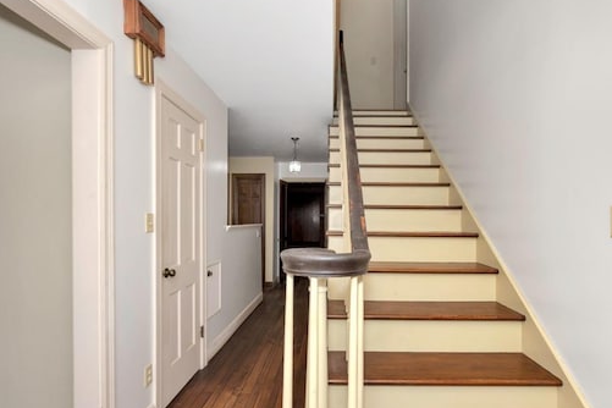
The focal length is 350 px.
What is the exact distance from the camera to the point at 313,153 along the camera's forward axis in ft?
19.6

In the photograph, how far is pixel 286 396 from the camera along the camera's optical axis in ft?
2.80

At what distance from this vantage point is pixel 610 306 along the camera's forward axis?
3.49ft

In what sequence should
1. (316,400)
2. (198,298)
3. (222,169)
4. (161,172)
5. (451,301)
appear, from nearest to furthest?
1. (316,400)
2. (451,301)
3. (161,172)
4. (198,298)
5. (222,169)

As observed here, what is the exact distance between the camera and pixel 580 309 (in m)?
1.19

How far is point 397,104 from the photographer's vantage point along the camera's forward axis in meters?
5.22

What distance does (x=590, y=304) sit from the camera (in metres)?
1.15

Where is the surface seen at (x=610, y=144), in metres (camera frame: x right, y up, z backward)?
(0.98, 0.19, -1.08)

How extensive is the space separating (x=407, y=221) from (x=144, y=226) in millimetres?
1638

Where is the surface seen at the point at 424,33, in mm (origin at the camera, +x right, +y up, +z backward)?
(1221, 1731, -3643)

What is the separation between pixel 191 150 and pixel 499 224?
218 cm

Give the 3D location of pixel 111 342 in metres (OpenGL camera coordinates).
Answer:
(-0.91, -0.66, -1.71)

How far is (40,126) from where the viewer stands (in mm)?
1945

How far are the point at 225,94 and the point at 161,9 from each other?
1.31 metres

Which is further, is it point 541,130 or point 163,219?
point 163,219

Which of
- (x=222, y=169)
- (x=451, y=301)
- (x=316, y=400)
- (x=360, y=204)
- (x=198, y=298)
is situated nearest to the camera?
(x=316, y=400)

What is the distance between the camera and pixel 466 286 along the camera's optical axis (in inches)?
72.6

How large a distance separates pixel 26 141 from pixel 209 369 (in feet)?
6.57

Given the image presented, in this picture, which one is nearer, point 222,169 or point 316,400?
point 316,400

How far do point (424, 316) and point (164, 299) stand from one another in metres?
1.60

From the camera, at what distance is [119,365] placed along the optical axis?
177 centimetres

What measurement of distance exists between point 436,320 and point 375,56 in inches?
192
